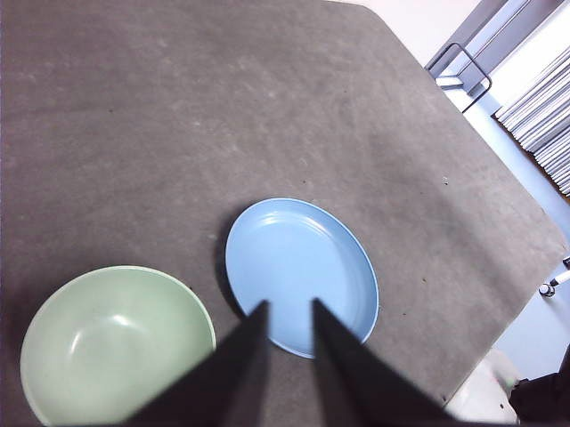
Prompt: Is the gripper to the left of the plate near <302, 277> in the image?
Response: Yep.

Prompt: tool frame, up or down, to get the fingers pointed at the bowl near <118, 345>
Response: Down.

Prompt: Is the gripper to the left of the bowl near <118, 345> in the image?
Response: Nope.

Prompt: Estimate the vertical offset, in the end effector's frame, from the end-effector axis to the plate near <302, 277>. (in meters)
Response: 0.167 m down.

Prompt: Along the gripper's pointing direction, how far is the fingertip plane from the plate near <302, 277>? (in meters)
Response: 0.317 m.

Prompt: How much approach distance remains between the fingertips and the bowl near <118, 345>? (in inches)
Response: 7.1 in.

